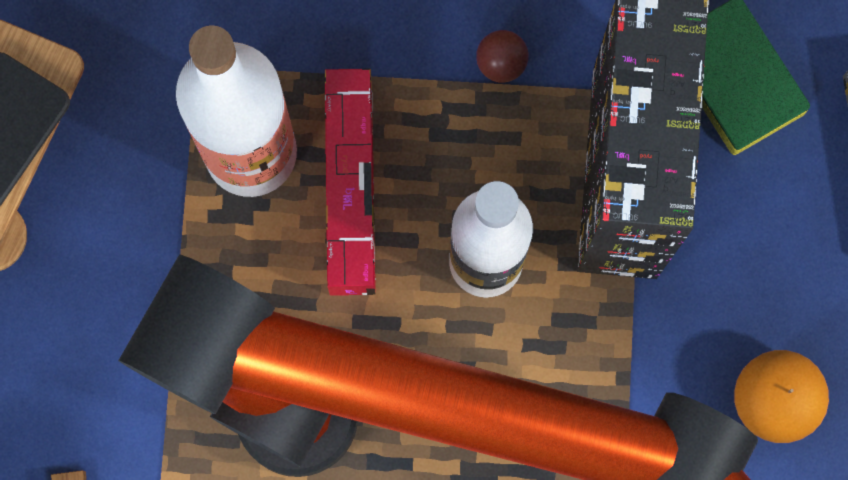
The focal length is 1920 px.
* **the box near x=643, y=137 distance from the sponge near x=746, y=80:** 0.8ft
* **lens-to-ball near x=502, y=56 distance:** 5.1ft
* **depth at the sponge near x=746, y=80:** 5.1ft
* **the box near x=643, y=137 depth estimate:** 4.5ft
